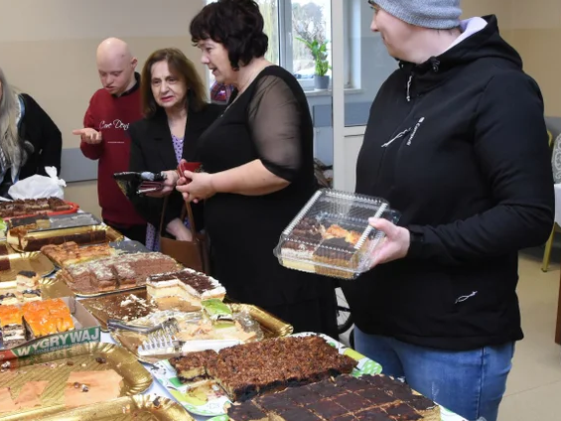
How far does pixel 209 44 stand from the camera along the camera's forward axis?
104 inches

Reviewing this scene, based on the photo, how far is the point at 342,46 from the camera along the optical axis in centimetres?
629

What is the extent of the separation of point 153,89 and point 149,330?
1547 millimetres

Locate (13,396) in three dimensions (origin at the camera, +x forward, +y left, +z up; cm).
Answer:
(181, 65, -45)

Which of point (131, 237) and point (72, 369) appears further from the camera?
point (131, 237)

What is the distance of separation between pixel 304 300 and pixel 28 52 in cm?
336

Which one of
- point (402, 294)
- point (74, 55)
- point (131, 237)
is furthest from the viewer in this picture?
point (74, 55)

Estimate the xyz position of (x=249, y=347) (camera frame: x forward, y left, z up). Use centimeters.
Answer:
(189, 8, -34)

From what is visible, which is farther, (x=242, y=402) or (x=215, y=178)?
(x=215, y=178)

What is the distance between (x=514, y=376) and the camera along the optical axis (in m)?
4.04

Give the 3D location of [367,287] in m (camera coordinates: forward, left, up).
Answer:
(1.97, -0.23, -0.20)

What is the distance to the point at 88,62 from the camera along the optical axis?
17.5 ft

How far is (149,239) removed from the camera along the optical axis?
3611 millimetres

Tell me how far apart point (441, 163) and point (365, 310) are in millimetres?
446

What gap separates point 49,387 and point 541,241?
124 cm

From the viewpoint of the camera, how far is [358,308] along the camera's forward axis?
6.58 ft

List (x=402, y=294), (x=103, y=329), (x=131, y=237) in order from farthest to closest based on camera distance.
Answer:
(x=131, y=237), (x=103, y=329), (x=402, y=294)

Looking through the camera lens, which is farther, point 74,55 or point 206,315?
point 74,55

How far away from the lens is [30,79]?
5.17 m

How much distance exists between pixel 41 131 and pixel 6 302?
8.30 ft

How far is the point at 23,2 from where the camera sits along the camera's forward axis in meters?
5.08

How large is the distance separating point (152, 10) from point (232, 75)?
121 inches

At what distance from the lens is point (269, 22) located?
815cm
